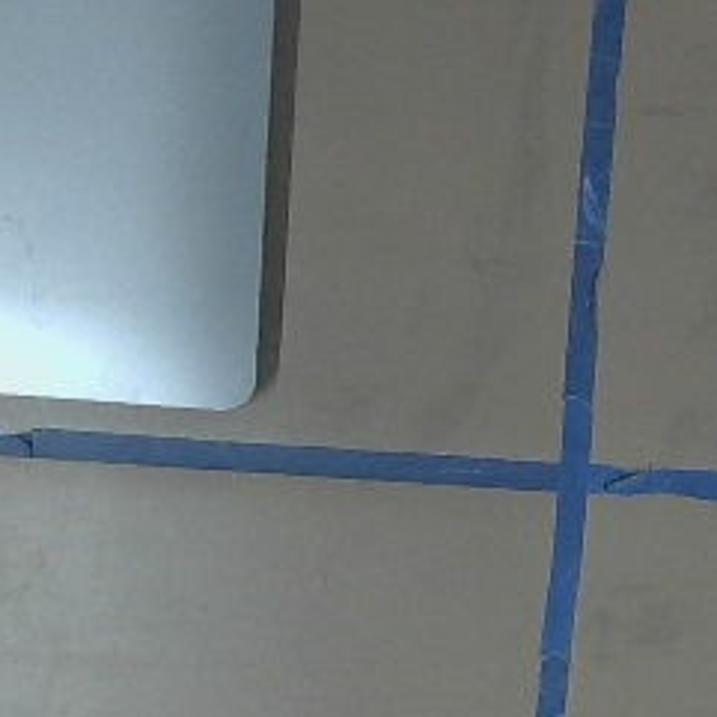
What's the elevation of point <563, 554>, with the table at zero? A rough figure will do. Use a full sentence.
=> Measured up from the table, point <563, 554> is at 0 centimetres.
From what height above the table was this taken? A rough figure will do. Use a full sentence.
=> The camera is 45 centimetres above the table.
